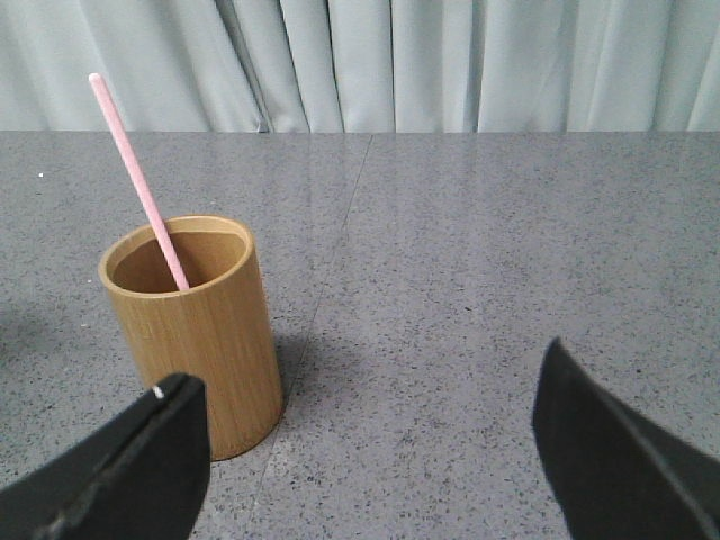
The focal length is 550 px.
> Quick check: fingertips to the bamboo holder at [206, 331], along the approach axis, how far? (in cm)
Roughly 15.9 cm
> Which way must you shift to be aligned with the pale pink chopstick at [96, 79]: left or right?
Left
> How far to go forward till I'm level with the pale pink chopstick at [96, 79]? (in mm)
Roughly 222 mm
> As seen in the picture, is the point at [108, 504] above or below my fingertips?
Below
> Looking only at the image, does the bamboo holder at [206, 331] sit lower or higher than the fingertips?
Higher
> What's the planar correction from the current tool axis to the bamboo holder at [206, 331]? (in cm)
Left: 8.2 cm, down: 6.7 cm
